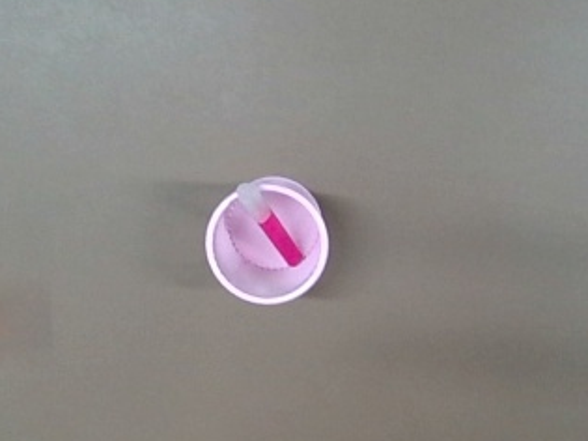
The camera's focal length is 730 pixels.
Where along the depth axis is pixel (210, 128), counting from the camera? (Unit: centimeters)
approx. 63 cm
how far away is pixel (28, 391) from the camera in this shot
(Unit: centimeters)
approx. 66 cm
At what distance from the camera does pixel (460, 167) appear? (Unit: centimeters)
approx. 62 cm
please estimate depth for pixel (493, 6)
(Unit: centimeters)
approx. 61 cm
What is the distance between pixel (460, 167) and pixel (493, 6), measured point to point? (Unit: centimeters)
approx. 13 cm
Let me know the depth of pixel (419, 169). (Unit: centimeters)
approx. 63 cm
